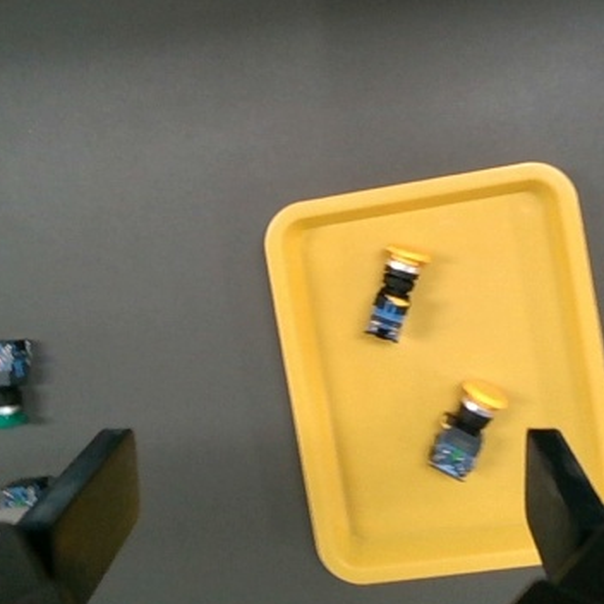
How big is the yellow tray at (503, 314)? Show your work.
True size: about 33.5 cm
Opposite edges: (414, 182), (481, 571)
Size in the image = sqrt((481 - 414)^2 + (571 - 182)^2) = 395 px
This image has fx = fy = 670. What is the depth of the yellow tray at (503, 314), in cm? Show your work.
Depth = focal length * true size / size in the image = 670 * 33.5 / 395 = 56.8 cm
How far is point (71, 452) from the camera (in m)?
0.629
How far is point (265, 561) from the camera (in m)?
0.610
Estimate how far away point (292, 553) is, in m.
0.607
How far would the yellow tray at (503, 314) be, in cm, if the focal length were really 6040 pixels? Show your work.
Depth = focal length * true size / size in the image = 6040 * 33.5 / 395 = 512.3 cm
